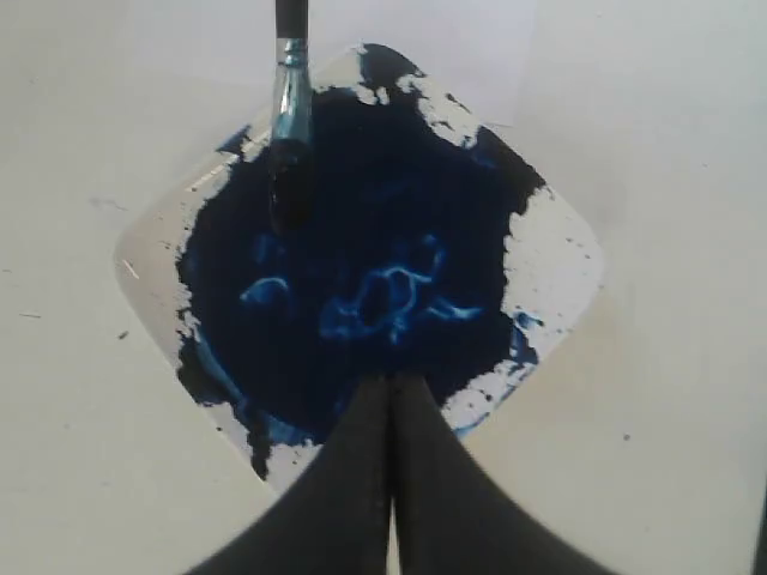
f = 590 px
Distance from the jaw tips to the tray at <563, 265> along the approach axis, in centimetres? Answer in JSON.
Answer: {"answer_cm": 22.4}
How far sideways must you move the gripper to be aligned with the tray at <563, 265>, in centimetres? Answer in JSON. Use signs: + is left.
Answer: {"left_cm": -10.5}
